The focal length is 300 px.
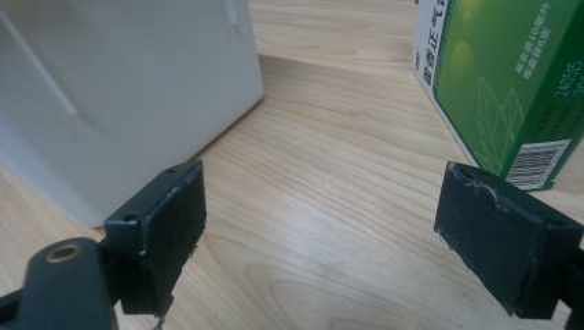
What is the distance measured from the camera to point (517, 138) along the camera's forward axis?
12.6cm

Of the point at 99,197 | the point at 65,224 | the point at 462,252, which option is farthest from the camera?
the point at 65,224

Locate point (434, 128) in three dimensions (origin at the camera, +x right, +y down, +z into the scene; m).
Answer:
(0.093, -0.024, 0.193)

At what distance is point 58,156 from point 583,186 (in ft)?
0.810

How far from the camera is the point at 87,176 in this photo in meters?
0.141

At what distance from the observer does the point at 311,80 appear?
0.259 metres

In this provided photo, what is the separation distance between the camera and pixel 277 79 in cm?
26.8

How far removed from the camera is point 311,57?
291 mm

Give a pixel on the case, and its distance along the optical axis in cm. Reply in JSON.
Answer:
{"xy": [124, 88], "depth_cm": 14.2}

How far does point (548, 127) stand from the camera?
0.395 ft

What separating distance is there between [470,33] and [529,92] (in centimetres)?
5.4

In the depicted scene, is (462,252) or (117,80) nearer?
(462,252)

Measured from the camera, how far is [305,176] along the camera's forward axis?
0.177 meters

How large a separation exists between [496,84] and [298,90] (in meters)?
0.147

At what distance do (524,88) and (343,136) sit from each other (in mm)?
100

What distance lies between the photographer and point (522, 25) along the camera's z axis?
114 mm

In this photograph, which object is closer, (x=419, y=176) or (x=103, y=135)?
(x=103, y=135)

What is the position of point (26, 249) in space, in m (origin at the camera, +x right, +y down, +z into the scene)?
(-0.144, 0.046, 0.162)
